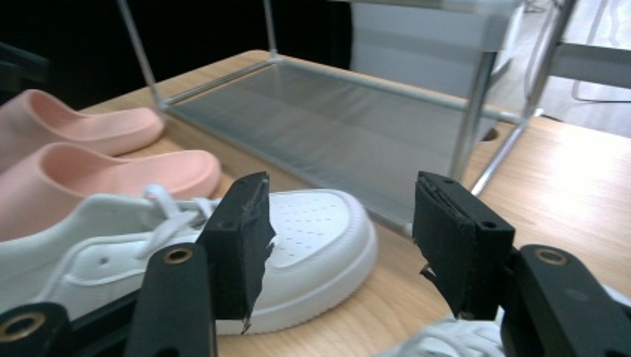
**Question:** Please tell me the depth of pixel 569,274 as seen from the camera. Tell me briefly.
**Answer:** Depth: 5.9 cm.

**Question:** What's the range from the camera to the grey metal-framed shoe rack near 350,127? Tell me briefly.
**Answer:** Approximately 43.8 cm.

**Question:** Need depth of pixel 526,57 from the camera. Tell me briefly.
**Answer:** About 223.2 cm from the camera.

